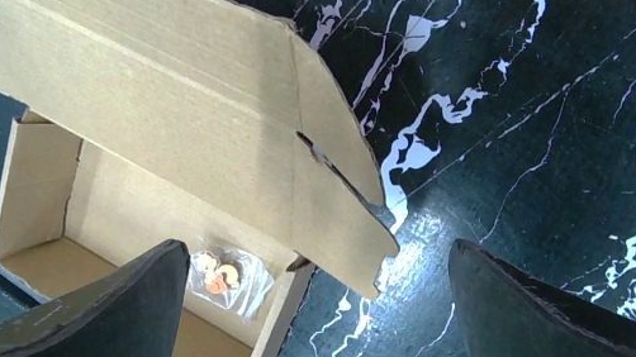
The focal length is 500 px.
[request] How much lateral travel brings the tool tip in line with the cardboard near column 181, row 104? A rough figure will do.
[reply] 5cm left
[request] how far do the fingers have to go forward to get to the cardboard
A rough figure will do.
[reply] roughly 6cm
